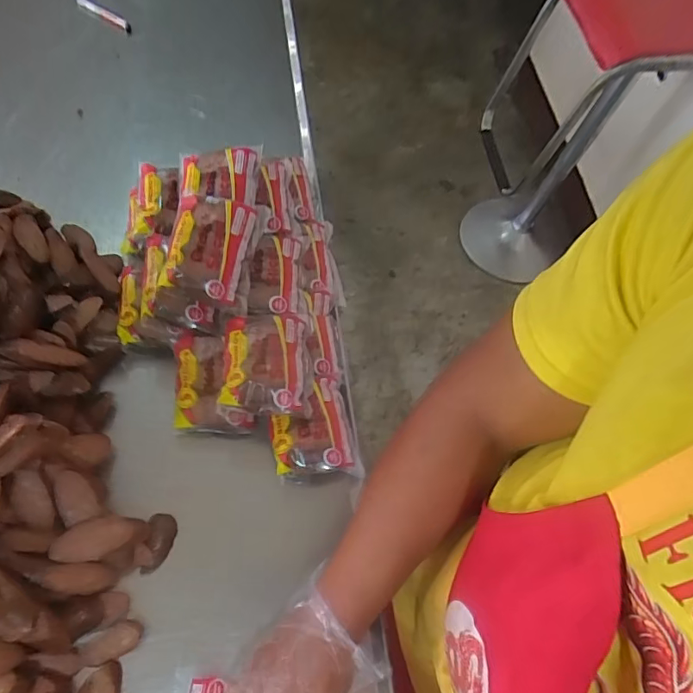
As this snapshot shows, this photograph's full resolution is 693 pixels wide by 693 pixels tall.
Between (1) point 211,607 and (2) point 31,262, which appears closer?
(1) point 211,607

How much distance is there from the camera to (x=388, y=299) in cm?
185.0

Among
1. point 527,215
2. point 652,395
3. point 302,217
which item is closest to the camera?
point 652,395

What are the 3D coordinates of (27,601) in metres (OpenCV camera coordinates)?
(-0.327, 0.259, 0.429)

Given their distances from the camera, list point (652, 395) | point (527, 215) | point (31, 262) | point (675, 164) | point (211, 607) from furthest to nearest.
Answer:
point (527, 215)
point (31, 262)
point (211, 607)
point (675, 164)
point (652, 395)

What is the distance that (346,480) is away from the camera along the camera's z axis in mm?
603

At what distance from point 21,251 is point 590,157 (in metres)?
1.880

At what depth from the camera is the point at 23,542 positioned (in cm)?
45.3

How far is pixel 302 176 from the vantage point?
2.749 ft

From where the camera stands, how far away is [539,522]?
0.313 metres

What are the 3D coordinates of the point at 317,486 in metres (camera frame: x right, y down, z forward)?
(-0.039, 0.175, 0.596)

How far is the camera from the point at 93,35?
1.000m

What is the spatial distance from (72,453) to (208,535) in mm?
186

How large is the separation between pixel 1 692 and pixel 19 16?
1.283 metres

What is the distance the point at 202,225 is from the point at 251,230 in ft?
0.199

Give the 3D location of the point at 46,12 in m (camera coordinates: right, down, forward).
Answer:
(-0.619, -0.675, 1.022)

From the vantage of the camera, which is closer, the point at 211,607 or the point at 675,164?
the point at 675,164

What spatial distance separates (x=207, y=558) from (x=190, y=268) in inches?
13.81

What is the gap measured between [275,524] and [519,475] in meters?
0.286

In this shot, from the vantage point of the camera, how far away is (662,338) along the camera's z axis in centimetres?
27.0

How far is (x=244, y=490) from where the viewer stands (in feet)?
1.895

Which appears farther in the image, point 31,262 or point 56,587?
point 31,262

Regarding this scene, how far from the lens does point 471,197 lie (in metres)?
2.226
